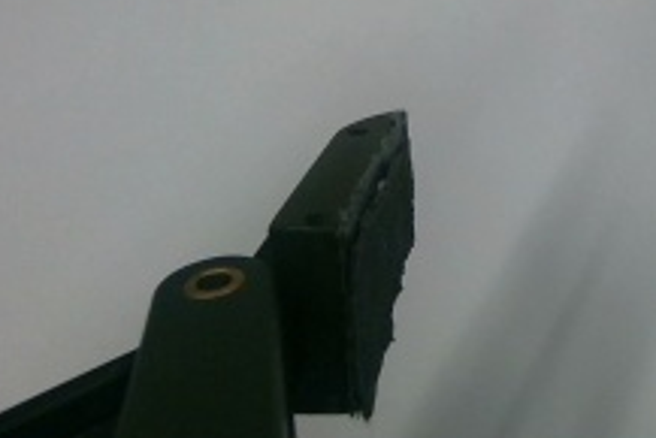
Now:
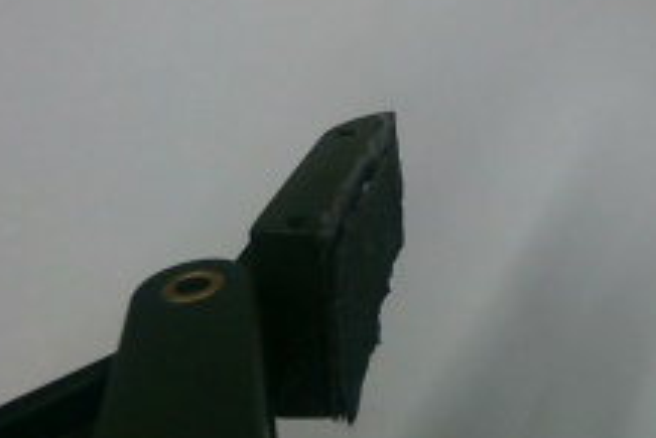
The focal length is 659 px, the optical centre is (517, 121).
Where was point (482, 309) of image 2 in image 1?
[476, 296]
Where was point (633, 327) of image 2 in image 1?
[629, 311]
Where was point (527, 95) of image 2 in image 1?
[519, 76]
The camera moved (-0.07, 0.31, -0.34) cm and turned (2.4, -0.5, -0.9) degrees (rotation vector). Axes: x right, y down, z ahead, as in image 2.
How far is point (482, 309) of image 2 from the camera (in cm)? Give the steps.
Match in image 1: (476, 296)
Lens distortion: small
Corrected for the turn = (476, 296) rotated by (-2.4, 0.5, 0.9) degrees = (478, 325)
Disparity in y = 325 - 309 = 16 px
Pixels from centre = 325 - 121 = 204 px
Depth = (focal length * move down - pixels from centre * move ahead) / disparity = (659 * 0.31 - 204 * (-0.34)) / 16 = (204.29 - (-69.36)) / 16 = 273.65 / 16 = 17.1 cm
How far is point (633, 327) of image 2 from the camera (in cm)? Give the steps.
Match in image 1: (629, 311)
Lens distortion: small
Corrected for the turn = (629, 311) rotated by (-2.4, 0.5, 0.9) degrees = (633, 343)
Disparity in y = 343 - 327 = 16 px
Pixels from centre = 343 - 121 = 222 px
Depth = (focal length * move down - pixels from centre * move ahead) / disparity = (659 * 0.31 - 222 * (-0.34)) / 16 = (204.29 - (-75.48)) / 16 = 279.77 / 16 = 17.5 cm
